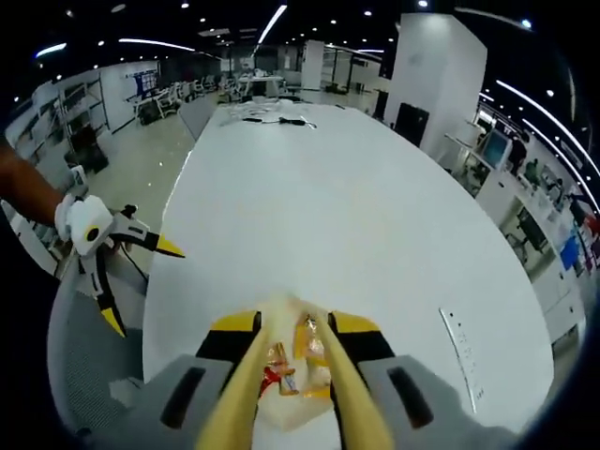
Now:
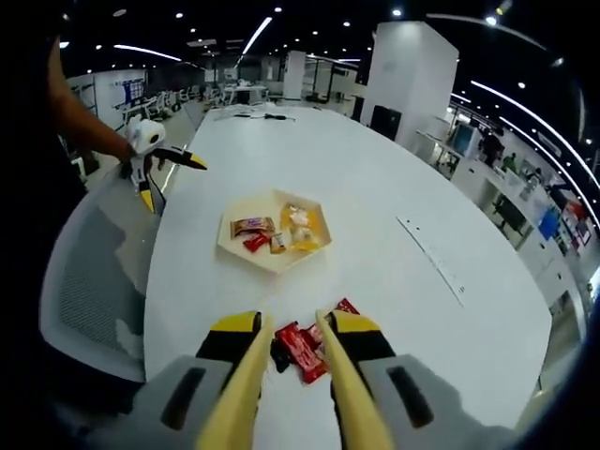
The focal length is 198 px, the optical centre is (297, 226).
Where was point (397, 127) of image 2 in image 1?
[424, 128]
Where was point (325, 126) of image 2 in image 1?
[352, 135]
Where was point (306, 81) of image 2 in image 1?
[324, 71]
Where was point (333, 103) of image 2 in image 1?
[353, 94]
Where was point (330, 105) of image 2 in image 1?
[350, 97]
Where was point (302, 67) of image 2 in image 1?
[320, 57]
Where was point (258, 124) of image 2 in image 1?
[271, 130]
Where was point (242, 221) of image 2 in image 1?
hidden
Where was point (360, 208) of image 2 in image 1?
[398, 302]
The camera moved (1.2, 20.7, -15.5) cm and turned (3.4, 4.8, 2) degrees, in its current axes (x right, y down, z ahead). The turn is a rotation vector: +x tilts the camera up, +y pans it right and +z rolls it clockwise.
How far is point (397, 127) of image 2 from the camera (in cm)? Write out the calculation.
Same point in image 1: (424, 128)
Lens distortion: too large to triangulate
Depth by eye: about 233.9 cm
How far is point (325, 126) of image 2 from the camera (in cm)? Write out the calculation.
Same point in image 1: (352, 135)
Lens distortion: too large to triangulate
Depth by eye: about 113.5 cm
